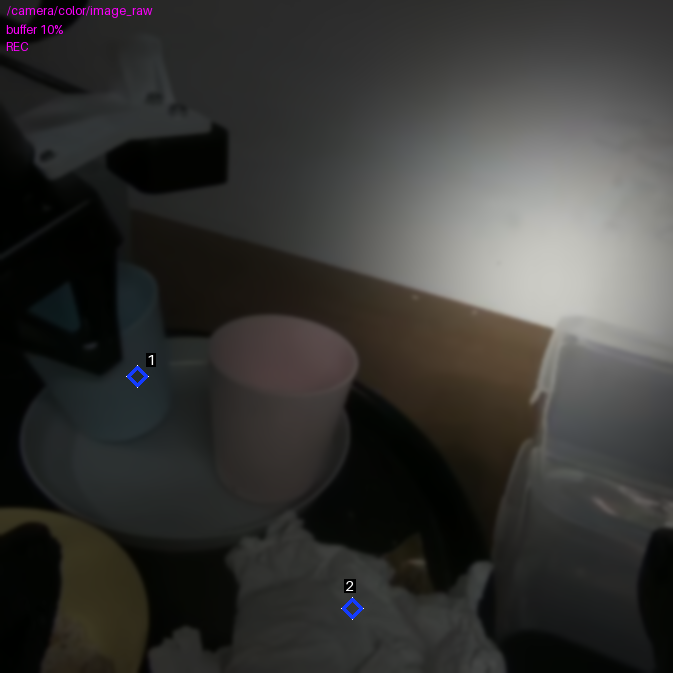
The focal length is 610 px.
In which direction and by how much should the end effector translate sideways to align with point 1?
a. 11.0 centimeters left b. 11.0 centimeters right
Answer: a
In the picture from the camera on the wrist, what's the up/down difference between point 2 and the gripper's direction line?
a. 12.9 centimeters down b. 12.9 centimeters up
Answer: a
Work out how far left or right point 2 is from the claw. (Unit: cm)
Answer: 0.2 centimeters right
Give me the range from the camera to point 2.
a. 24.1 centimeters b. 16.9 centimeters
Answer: a
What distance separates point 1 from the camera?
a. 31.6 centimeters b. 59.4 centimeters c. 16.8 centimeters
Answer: a
